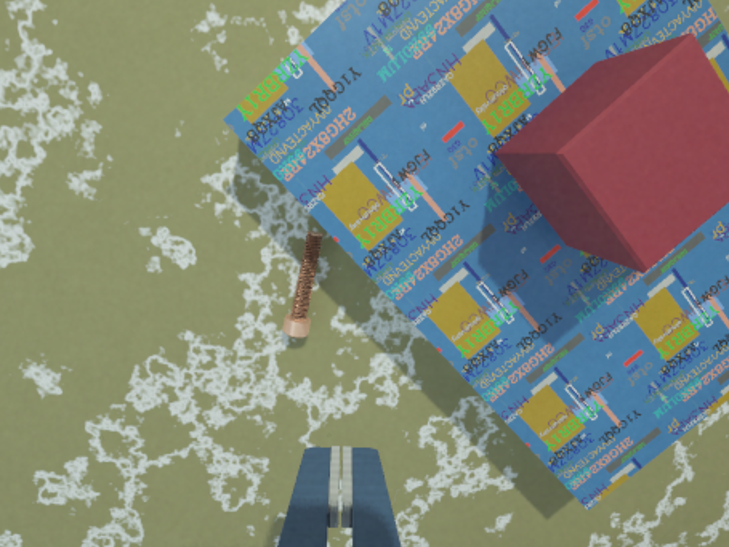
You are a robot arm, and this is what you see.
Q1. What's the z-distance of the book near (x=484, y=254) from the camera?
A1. 202 mm.

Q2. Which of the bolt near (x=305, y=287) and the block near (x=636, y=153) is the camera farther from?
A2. The bolt.

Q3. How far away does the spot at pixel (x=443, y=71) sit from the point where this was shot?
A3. 183 mm.

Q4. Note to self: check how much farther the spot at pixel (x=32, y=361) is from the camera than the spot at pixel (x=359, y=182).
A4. 35 mm.

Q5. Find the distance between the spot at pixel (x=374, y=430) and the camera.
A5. 254 mm.

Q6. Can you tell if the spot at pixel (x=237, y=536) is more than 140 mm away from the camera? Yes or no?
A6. Yes.

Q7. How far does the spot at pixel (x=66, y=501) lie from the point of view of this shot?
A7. 243 mm.

